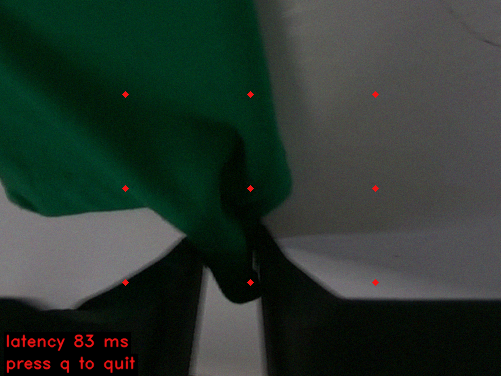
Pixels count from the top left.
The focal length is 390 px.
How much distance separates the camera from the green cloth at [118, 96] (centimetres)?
12.2 cm
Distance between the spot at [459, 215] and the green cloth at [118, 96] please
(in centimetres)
10.9 cm
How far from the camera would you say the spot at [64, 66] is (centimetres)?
12.0 cm
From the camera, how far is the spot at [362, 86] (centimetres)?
9.8 cm
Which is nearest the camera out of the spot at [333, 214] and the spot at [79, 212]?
The spot at [333, 214]
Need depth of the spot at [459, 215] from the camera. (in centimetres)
11.5 cm
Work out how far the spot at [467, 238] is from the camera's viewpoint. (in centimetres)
12.0 cm
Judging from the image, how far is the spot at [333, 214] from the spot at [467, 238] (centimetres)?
4.1 cm
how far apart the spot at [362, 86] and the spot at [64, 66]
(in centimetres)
9.0 cm
